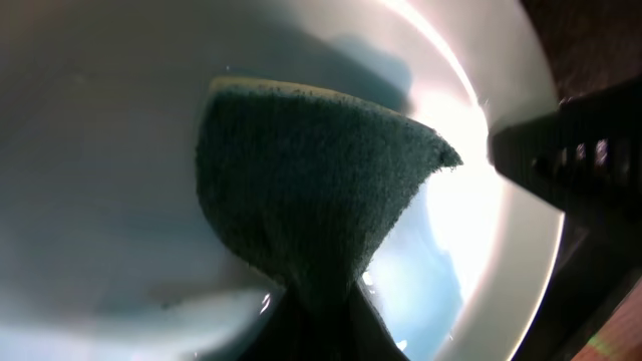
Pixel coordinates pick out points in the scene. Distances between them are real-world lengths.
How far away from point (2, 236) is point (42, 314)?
0.88 inches

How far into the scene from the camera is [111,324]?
0.089 m

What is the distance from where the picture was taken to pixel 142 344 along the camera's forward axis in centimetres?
9.3

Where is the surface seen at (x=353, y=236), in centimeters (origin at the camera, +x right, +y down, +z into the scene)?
(0.7, 1.3, 7.9)

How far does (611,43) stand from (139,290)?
0.175 m

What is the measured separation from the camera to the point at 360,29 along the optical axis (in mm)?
83

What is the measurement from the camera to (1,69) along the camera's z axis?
0.217 ft

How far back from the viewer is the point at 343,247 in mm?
79

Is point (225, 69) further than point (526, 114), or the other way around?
point (526, 114)

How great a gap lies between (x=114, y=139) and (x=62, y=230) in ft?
0.087

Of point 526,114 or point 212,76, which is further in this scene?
point 526,114

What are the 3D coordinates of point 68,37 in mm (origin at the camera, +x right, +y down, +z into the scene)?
(-53, -30, 67)

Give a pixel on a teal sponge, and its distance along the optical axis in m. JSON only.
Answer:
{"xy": [301, 190], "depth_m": 0.078}

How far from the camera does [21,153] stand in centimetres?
7.2

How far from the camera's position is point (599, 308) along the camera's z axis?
5.19 inches

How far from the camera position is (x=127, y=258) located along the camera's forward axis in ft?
0.281

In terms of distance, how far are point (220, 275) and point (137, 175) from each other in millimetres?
36
